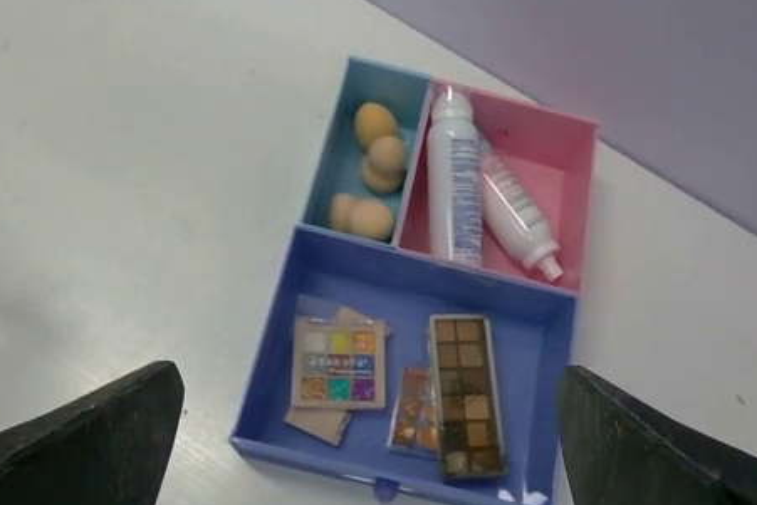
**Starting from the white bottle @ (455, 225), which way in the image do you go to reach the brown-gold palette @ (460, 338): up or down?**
Down

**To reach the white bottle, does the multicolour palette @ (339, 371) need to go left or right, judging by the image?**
Right

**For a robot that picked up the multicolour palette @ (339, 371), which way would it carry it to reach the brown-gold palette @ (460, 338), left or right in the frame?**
Right

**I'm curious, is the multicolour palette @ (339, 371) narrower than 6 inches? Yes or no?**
Yes

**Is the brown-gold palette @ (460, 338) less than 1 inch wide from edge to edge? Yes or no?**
No

